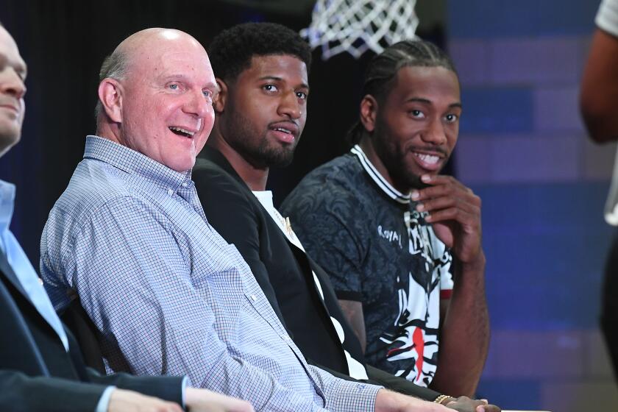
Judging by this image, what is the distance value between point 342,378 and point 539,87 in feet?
22.5

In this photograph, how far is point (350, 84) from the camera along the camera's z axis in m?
10.4

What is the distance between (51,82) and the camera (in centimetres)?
834

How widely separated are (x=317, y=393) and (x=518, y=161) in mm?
7016

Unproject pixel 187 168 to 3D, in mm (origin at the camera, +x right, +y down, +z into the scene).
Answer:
(-248, -78, 4137)

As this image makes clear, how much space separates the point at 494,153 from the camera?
1104 cm

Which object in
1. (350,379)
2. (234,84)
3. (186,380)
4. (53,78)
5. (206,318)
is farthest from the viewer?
(53,78)

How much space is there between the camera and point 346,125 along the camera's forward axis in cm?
1040

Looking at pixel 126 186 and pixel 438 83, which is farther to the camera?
pixel 438 83

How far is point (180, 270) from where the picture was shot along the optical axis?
12.1 feet

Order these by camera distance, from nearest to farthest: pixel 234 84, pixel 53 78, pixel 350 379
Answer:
pixel 350 379 < pixel 234 84 < pixel 53 78

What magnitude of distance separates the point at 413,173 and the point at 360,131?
54 cm

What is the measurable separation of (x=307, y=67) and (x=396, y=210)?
1.62ft

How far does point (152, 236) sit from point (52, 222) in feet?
0.74

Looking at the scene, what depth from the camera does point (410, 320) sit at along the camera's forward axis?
17.9ft

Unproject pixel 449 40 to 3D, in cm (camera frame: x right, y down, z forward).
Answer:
(78, -92, 1130)

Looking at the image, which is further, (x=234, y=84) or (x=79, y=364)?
(x=234, y=84)

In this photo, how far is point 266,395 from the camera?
3609 mm

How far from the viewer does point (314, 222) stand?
5355 mm

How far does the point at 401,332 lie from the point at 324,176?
1.64 ft

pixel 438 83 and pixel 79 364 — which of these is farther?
pixel 438 83

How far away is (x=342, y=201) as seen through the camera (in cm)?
542

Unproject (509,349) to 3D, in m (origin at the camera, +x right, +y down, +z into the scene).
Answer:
(1.07, 0.77, 10.77)
